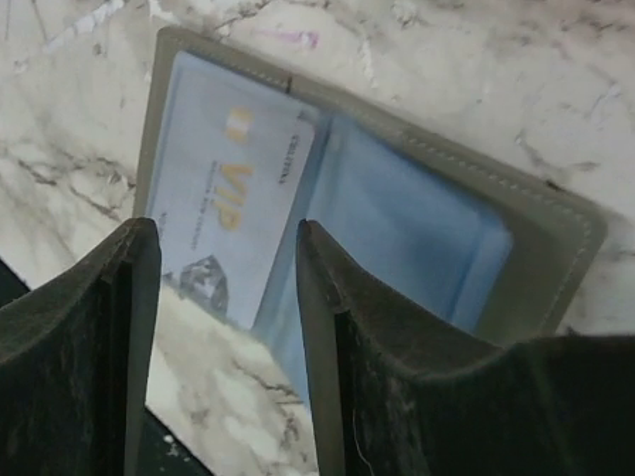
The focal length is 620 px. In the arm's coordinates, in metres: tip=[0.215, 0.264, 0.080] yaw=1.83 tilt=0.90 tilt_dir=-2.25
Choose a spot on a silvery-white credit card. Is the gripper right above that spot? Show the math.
Silvery-white credit card: at (237, 129)
Going straight down, the gripper lands at: (338, 187)
Offset right in the picture ≈ -0.037 m
Offset up in the picture ≈ 0.016 m
Picture right, in the arm's axes = (cos(yaw), sin(yaw)) = (cos(1.83), sin(1.83)) = (-0.256, 0.967)
Picture up, in the arm's axes = (-sin(yaw), cos(yaw)) = (-0.967, -0.256)
Move = offset right * picture right + offset up * picture up = -0.037 * (-0.256, 0.967) + 0.016 * (-0.967, -0.256) = (-0.006, -0.040) m
Target = tip + move = (0.215, 0.264) + (-0.006, -0.040) = (0.209, 0.224) m
Length of the move = sqrt((-0.006)^2 + (-0.040)^2) = 0.040 m
Lined up (within 0.02 m)? 0.040 >= 0.02, so no
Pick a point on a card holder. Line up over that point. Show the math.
Card holder: at (475, 238)
Going straight down, the gripper lands at: (338, 187)
Offset right in the picture ≈ 0.048 m
Offset up in the picture ≈ -0.003 m
Picture right, in the arm's axes = (cos(yaw), sin(yaw)) = (cos(1.83), sin(1.83)) = (-0.256, 0.967)
Picture up, in the arm's axes = (-sin(yaw), cos(yaw)) = (-0.967, -0.256)
Move = offset right * picture right + offset up * picture up = 0.048 * (-0.256, 0.967) + (-0.003) * (-0.967, -0.256) = (-0.009, 0.047) m
Target = tip + move = (0.215, 0.264) + (-0.009, 0.047) = (0.206, 0.311) m
Length of the move = sqrt((-0.009)^2 + 0.047^2) = 0.048 m
Lined up already (within 0.02 m)? 0.048 >= 0.02, so no
